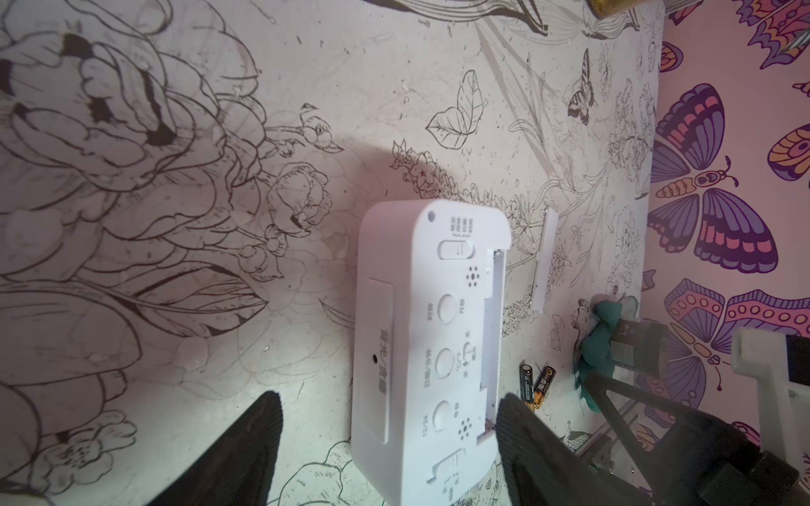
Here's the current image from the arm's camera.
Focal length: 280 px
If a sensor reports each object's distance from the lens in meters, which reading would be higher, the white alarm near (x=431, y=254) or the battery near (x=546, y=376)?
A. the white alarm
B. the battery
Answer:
B.
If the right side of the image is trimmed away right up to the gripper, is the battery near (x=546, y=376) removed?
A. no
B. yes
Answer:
B.
